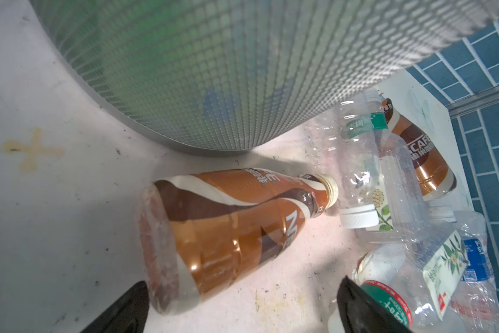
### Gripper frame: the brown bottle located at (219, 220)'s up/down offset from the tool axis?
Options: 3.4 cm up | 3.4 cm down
3.4 cm up

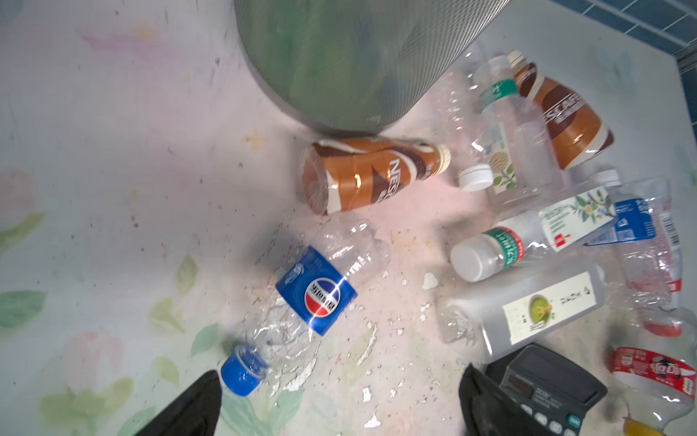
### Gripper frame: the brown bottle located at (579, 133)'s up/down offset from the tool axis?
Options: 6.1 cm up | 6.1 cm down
6.1 cm up

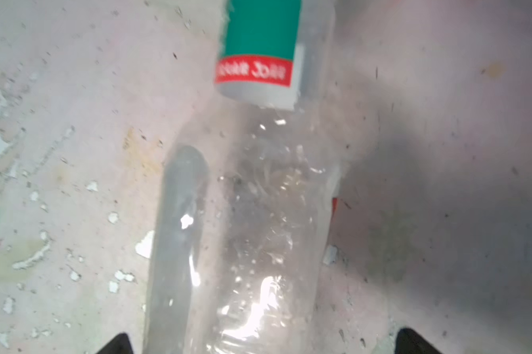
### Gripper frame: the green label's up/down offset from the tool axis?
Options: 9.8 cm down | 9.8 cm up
9.8 cm up

